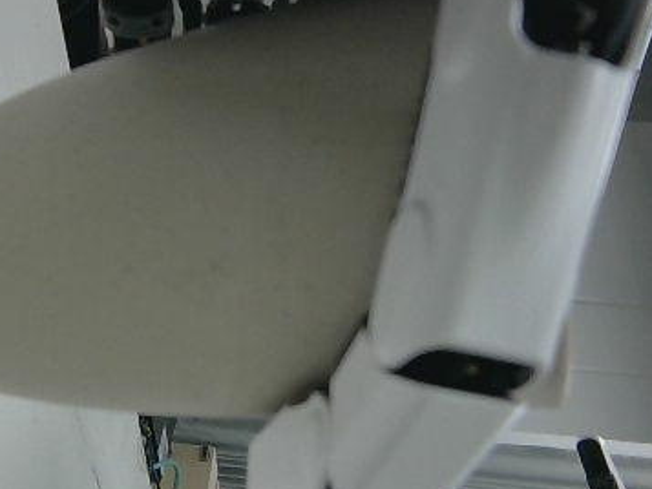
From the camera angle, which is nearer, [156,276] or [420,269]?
[420,269]

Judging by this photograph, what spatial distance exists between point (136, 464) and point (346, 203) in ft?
2.725

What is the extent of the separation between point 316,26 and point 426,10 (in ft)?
0.054

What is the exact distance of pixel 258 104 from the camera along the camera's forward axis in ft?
0.381

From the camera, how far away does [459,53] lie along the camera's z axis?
87 millimetres

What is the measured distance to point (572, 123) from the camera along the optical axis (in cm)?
8.5

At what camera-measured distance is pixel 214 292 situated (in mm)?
117

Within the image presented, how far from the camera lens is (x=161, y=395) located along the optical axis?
125mm

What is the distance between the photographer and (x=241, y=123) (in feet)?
0.382

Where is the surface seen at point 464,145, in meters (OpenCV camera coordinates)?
(0.014, -0.010, 0.088)

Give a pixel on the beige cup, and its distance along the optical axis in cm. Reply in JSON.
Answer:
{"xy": [179, 250], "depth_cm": 11.7}

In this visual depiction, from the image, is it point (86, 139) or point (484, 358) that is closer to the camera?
point (484, 358)

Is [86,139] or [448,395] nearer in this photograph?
[448,395]

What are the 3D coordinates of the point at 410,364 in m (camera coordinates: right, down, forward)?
(0.009, 0.013, 0.096)

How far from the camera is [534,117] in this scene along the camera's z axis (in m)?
0.084

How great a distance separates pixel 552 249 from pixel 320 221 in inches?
1.29

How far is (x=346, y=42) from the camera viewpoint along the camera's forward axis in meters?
0.115
